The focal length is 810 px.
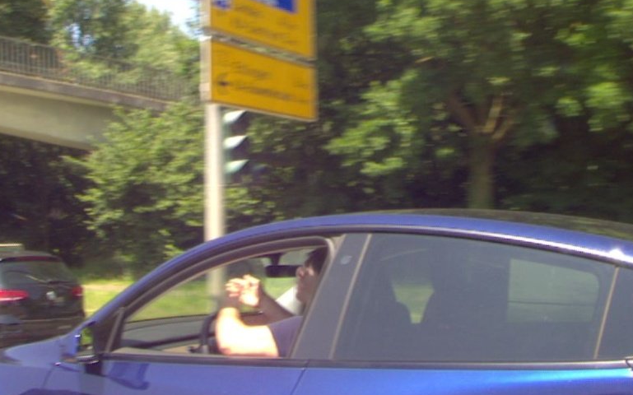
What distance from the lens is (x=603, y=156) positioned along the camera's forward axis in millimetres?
24913

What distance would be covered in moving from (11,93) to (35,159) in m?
14.8

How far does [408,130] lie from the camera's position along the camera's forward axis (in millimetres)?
18303

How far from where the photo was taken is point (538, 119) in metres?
17.3

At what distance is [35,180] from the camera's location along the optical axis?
35.8 m

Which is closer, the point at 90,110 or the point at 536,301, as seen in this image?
the point at 536,301

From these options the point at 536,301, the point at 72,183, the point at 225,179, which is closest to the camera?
the point at 536,301

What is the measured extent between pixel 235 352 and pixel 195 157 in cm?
1892

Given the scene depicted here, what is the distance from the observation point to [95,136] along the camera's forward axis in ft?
79.2

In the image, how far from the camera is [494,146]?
1989 centimetres

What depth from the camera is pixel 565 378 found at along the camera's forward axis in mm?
3693

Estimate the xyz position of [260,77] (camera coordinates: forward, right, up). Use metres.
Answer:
(13.89, -0.98, 1.96)

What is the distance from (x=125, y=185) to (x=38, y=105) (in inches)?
142

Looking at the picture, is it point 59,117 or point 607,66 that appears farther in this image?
point 59,117

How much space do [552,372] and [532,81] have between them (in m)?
15.2

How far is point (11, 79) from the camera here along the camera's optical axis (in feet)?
70.8

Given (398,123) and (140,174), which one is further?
(140,174)

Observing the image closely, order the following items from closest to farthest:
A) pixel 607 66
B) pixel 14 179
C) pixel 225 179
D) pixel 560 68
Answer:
1. pixel 225 179
2. pixel 607 66
3. pixel 560 68
4. pixel 14 179

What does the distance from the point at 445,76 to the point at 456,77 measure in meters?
0.65

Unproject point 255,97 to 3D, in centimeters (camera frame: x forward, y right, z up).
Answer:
(1374, -106, 161)

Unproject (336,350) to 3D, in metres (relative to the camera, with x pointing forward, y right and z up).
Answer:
(2.78, 0.06, -0.51)

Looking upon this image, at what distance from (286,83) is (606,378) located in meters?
11.4

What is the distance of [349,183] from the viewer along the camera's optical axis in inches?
890
